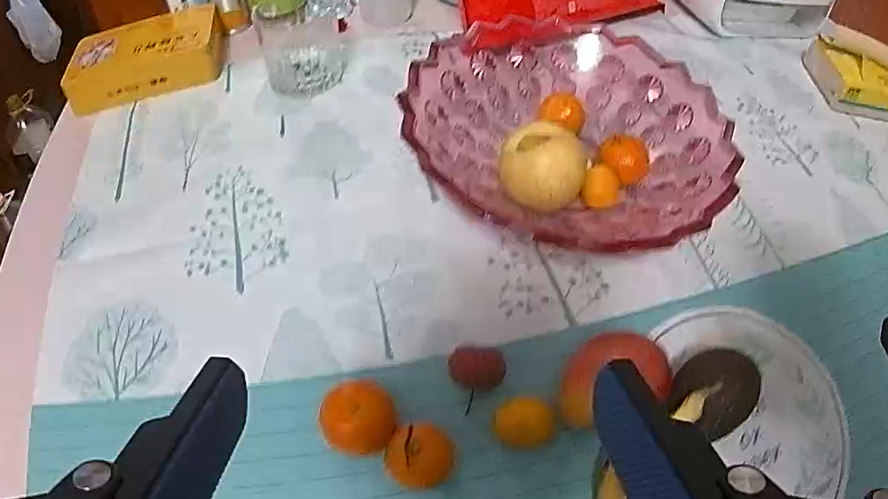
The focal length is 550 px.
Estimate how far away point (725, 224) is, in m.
0.42
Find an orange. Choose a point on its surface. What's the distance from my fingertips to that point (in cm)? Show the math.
Where the fingertips would meet: pixel (411, 367), depth ~ 13.1 cm
Orange: pixel (354, 414), depth ~ 29.5 cm
Forward = object depth - fingertip depth = 29.5 - 13.1 = 16.4 cm
Right of the fingertips ~ -3.3 cm
Down from the fingertips ~ 7.3 cm
Total distance = sqrt(forward**2 + right**2 + down**2) = sqrt(16.4**2 + (-3.3)**2 + 7.3**2) = 18.3 cm
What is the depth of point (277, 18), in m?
0.58
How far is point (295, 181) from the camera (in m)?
0.46
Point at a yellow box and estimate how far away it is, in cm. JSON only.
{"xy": [176, 50], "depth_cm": 51.7}
